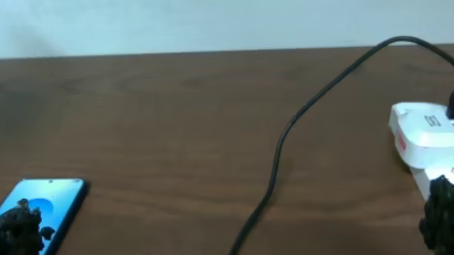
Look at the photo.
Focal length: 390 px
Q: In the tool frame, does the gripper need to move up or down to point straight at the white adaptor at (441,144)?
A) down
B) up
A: A
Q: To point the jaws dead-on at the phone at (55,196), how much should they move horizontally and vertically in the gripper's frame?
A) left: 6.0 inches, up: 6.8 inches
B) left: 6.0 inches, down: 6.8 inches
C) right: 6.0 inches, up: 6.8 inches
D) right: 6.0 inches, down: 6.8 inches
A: B
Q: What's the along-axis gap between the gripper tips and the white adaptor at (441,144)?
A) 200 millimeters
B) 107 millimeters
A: A
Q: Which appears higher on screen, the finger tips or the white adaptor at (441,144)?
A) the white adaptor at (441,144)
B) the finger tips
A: A
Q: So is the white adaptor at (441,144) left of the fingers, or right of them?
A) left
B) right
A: B
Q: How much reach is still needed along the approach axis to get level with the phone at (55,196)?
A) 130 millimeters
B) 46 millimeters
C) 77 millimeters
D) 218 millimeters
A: D
